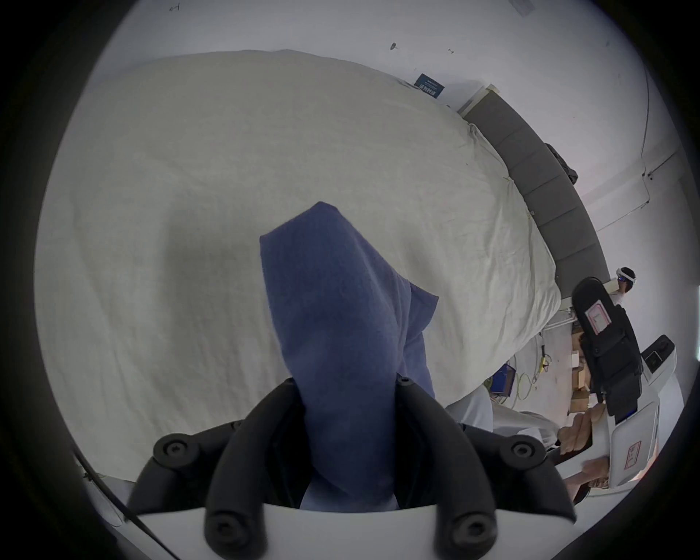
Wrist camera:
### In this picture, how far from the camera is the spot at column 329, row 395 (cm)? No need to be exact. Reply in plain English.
Relative to the camera, the spot at column 329, row 395 sits at a depth of 8 cm.

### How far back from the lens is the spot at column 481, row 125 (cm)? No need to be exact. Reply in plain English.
The spot at column 481, row 125 has a depth from the camera of 75 cm.

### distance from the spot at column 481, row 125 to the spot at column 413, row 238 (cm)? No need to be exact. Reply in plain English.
In the real scene, the spot at column 481, row 125 and the spot at column 413, row 238 are separated by 107 cm, point to point.

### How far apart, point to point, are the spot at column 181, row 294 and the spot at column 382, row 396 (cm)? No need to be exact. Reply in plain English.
The actual distance between the spot at column 181, row 294 and the spot at column 382, row 396 is close to 20 cm.

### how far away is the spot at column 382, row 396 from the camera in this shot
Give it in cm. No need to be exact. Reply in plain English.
From the viewpoint of this photo, the spot at column 382, row 396 is 8 cm away.

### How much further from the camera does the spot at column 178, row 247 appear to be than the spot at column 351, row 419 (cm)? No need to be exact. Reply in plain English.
Relative to the spot at column 351, row 419, the spot at column 178, row 247 is further back by 9 cm.

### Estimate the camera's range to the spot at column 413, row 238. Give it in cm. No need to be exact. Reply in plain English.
In camera coordinates, the spot at column 413, row 238 has a depth of 31 cm.

